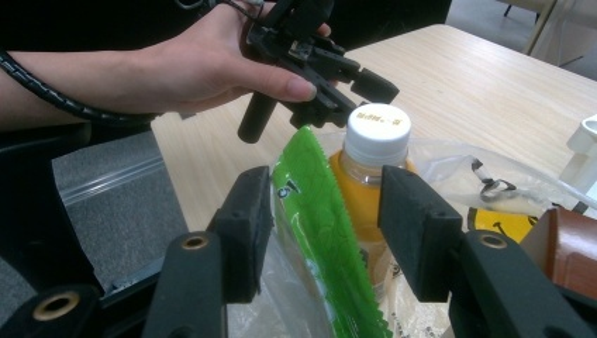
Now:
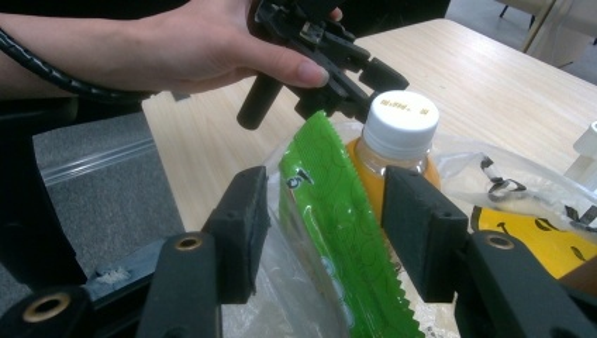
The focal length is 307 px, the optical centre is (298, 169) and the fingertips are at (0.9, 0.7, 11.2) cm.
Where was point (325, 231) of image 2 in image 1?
[310, 235]
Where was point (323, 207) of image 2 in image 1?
[308, 214]
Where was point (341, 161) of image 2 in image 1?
[323, 171]
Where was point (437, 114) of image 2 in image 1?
[409, 123]
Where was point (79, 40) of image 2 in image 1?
[89, 71]
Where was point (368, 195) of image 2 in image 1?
[345, 200]
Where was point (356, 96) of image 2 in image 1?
[345, 107]
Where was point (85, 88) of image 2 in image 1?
[95, 113]
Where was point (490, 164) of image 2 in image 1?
[480, 165]
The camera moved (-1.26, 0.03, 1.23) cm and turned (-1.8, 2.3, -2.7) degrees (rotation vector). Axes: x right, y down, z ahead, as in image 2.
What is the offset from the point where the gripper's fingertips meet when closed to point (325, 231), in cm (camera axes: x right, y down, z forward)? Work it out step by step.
Match in image 1: (310, 235)
Lens distortion: small
Without the rotation = (310, 235) rotated by (1.8, -2.3, 2.7) degrees = (295, 225)
Shift in x = 295 - 325 = -30 px
Pixels from centre = 295 - 298 = -3 px
Depth = (focal length * move right - pixels from centre * move ahead) / shift = (307 * (-1.26) - (-3) * 1.23) / (-30) = (-386.82 - (-3.69)) / (-30) = -383.13 / (-30) = 12.8 cm
Right of the camera = (x - centre x) * depth / focal length = (325 - 298) * 12.8 / 307 = 1.1 cm
Down from the camera = (y - centre y) * depth / focal length = (231 - 169) * 12.8 / 307 = 2.6 cm
From the fingertips = (right, down, depth) - fingertips = (1.1, 2.6, 12.8) - (0.9, 0.7, 11.2) = (0.2, 1.9, 1.6) cm
Between the fingers? no
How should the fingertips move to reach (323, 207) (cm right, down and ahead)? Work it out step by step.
Match in image 1: (308, 214)
Lens distortion: small
Without the rotation = (308, 214) rotated by (1.8, -2.3, 2.7) degrees = (294, 204)
Shift in x = 294 - 323 = -29 px
Pixels from centre = 294 - 298 = -4 px
Depth = (focal length * move right - pixels from centre * move ahead) / shift = (307 * (-1.26) - (-4) * 1.23) / (-29) = (-386.82 - (-4.92)) / (-29) = -381.9 / (-29) = 13.2 cm
Right of the camera = (x - centre x) * depth / focal length = (323 - 298) * 13.2 / 307 = 1.1 cm
Down from the camera = (y - centre y) * depth / focal length = (207 - 169) * 13.2 / 307 = 1.6 cm
From the fingertips = (right, down, depth) - fingertips = (1.1, 1.6, 13.2) - (0.9, 0.7, 11.2) = (0.2, 0.9, 2.0) cm
Between the fingers? no
